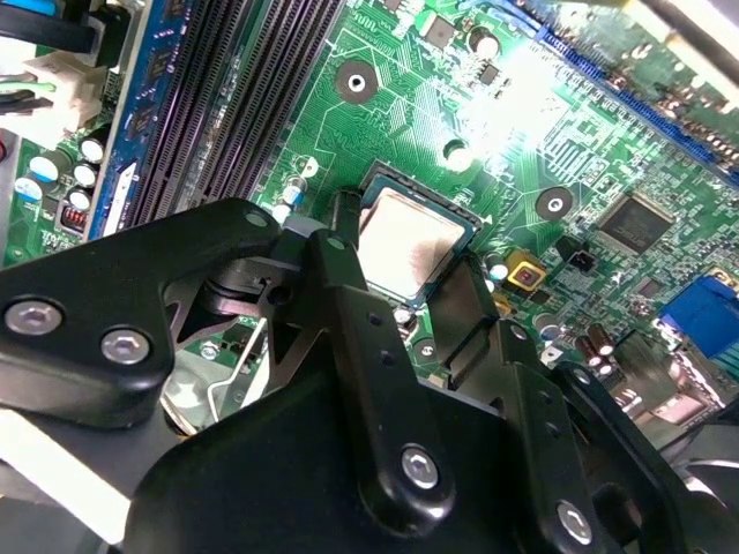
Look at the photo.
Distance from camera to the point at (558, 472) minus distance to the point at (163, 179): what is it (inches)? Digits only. -2.5
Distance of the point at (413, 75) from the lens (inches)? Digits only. 5.1
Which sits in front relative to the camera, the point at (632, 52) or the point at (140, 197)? point at (632, 52)
